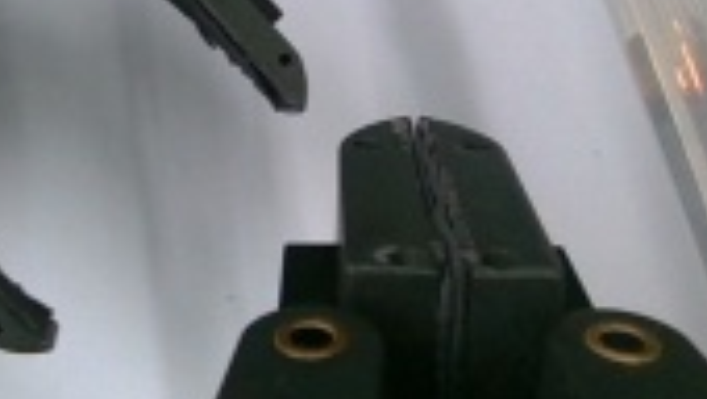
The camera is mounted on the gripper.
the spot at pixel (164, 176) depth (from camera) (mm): 306
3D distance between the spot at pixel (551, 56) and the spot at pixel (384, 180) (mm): 214
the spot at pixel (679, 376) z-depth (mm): 72
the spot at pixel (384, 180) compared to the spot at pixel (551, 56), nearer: spot at pixel (384, 180)
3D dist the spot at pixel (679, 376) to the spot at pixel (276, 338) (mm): 32
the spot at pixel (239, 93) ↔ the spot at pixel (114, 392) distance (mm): 107
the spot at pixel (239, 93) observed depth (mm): 311
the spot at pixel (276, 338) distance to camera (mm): 75
